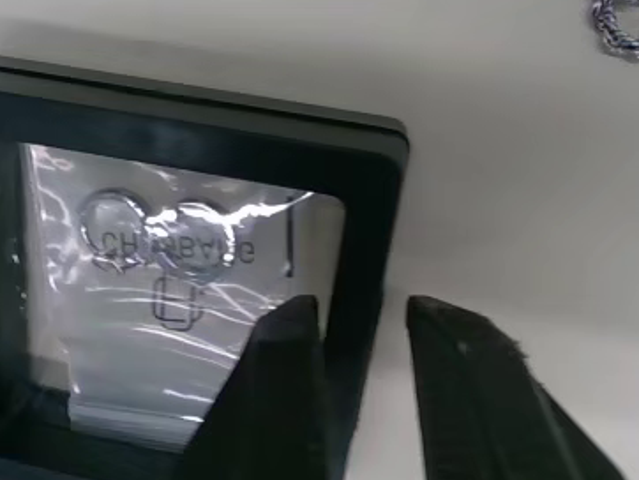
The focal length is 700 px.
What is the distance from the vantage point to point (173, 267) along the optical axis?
0.353ft

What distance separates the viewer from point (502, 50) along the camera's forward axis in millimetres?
99

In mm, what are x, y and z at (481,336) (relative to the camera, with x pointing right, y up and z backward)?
(20, -12, -86)

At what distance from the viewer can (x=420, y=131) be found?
106 millimetres

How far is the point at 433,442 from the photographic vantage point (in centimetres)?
8.5

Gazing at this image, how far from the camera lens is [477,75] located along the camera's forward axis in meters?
0.10

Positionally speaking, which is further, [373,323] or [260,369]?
[373,323]

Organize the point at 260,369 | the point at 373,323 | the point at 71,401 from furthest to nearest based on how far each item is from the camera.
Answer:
the point at 71,401 > the point at 373,323 > the point at 260,369

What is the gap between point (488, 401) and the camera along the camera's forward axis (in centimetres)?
7.2

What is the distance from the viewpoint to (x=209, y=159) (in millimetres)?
93

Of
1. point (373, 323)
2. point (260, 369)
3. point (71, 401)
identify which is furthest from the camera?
point (71, 401)

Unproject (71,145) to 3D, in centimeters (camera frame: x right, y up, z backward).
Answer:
(-3.4, 1.3, -9.3)

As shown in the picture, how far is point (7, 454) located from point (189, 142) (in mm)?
75

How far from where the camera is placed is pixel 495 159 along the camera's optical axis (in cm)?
10.6

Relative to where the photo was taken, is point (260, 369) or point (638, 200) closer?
point (260, 369)

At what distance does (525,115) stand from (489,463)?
0.183 ft

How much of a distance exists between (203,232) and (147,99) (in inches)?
0.84

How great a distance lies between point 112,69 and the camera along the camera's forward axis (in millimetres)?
110

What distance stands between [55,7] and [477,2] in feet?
0.21

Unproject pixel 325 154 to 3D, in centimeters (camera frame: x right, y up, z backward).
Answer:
(0.1, 1.1, -9.3)

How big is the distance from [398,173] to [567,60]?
0.03 metres

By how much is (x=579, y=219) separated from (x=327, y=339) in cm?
4.3

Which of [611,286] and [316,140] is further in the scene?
[611,286]
